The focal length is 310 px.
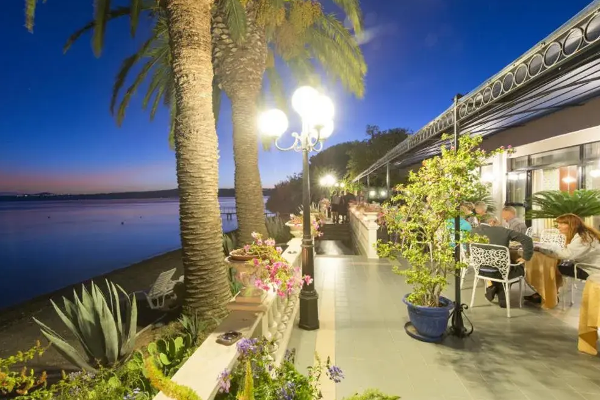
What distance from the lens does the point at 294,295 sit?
195 inches

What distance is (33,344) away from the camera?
756 cm

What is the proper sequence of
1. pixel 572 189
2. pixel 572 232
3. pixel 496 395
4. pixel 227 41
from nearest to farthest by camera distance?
pixel 496 395 < pixel 572 232 < pixel 227 41 < pixel 572 189

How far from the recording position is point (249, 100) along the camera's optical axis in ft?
23.7

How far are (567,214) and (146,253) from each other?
3534 cm

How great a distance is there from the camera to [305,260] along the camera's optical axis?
4482 millimetres

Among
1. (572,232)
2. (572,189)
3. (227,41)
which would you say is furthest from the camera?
(572,189)

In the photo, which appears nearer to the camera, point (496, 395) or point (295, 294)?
point (496, 395)

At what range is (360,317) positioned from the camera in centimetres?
492

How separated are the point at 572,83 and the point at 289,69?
7898 mm

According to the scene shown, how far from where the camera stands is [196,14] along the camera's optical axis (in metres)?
4.10

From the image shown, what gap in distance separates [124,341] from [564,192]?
7506 millimetres

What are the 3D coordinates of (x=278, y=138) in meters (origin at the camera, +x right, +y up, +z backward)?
(-0.35, 0.96, -4.96)

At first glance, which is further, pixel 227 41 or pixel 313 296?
pixel 227 41

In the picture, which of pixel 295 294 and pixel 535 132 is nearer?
pixel 295 294

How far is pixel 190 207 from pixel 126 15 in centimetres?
693

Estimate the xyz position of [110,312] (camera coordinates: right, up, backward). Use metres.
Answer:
(-2.09, -1.24, -3.32)

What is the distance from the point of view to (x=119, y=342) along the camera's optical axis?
3483 millimetres

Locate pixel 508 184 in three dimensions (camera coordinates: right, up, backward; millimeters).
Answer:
(7966, 572, -12381)

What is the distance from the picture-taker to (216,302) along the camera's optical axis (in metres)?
4.14

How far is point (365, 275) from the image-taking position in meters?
7.33

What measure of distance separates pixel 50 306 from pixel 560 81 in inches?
603

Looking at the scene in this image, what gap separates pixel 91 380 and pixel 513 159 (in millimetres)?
13937
